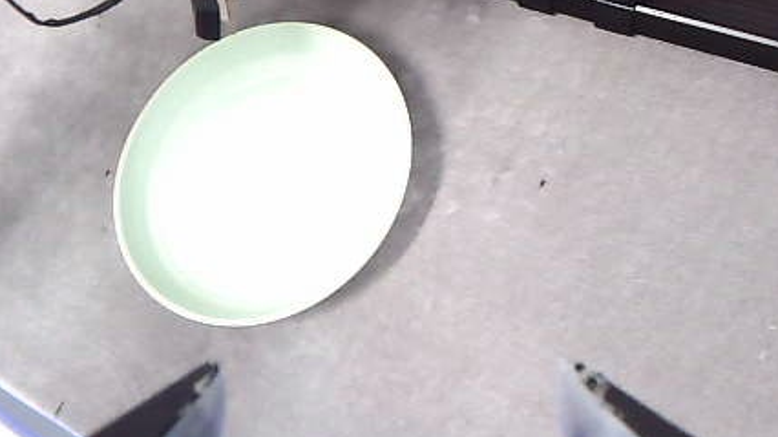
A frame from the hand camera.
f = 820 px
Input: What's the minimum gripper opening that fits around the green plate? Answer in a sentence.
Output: The span of the green plate from edge to edge is 0.197 m.
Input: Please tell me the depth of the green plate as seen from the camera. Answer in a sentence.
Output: Judging by eye, the green plate is 0.530 m from the camera.
